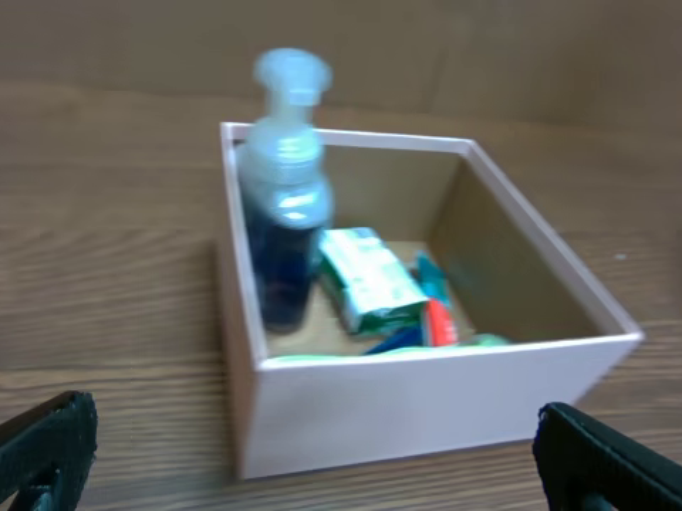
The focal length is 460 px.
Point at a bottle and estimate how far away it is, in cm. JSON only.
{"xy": [286, 190], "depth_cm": 24.5}
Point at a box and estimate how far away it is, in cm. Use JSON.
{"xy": [345, 410], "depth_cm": 20.8}
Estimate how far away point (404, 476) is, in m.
0.25
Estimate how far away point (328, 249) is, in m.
0.34
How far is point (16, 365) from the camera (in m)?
0.26
